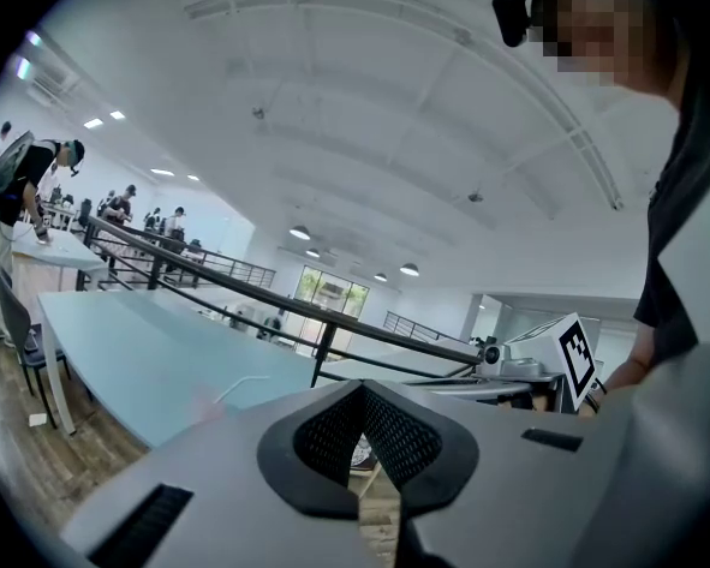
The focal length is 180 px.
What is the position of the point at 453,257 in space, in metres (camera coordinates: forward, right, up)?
(4.968, 2.918, 0.799)

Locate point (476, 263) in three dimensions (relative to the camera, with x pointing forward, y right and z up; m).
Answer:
(4.045, 3.044, 0.529)

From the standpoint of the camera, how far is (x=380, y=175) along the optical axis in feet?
11.297

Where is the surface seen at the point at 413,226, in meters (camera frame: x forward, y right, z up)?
(4.657, 1.580, 1.567)

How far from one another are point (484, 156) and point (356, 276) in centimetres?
535.9

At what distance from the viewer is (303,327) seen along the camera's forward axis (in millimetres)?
8199

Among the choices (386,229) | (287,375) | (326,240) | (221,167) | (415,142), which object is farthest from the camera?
(326,240)

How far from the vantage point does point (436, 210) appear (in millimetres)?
3811

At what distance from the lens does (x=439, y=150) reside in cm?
239.2

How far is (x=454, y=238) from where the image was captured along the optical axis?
4.493 meters

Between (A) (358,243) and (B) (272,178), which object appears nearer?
(B) (272,178)

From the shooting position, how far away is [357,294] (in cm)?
675.6

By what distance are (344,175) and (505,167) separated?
312.9 cm

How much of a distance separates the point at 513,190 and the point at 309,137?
3844 mm

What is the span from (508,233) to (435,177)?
208.3cm

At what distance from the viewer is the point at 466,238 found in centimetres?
429.3

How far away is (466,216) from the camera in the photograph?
3586 millimetres

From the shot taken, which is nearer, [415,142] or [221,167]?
[415,142]

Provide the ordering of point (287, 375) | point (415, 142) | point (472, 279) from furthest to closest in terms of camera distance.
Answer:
1. point (472, 279)
2. point (415, 142)
3. point (287, 375)

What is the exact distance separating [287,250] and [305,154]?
154.04 inches

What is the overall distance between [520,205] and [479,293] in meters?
2.203

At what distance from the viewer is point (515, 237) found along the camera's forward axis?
3009 mm

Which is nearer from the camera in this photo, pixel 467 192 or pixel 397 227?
pixel 467 192
